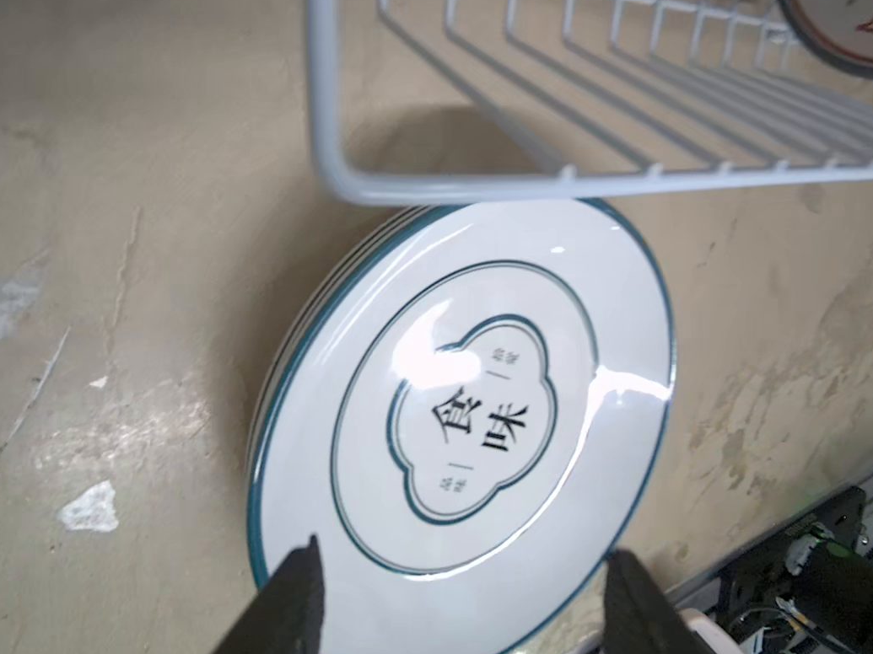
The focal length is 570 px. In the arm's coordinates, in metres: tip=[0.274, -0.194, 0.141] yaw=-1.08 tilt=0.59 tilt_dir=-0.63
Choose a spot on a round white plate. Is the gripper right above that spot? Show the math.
Round white plate: pixel (457, 440)
Spot straight below the gripper: (294, 374)
Offset right in the picture ≈ 0.072 m
Offset up in the picture ≈ -0.053 m
Picture right, in the arm's axes = (cos(yaw), sin(yaw)) = (cos(-1.08), sin(-1.08)) = (0.471, -0.882)
Picture up, in the arm's axes = (-sin(yaw), cos(yaw)) = (0.882, 0.471)
Move = offset right · picture right + offset up · picture up = 0.072 · (0.471, -0.882) + (-0.053) · (0.882, 0.471) = (-0.013, -0.088) m
Target = tip + move = (0.274, -0.194) + (-0.013, -0.088) = (0.261, -0.282) m
Length of the move = √((-0.013)² + (-0.088)²) = 0.089 m
Lined up (within 0.02 m)? 0.089 ≥ 0.02, so no
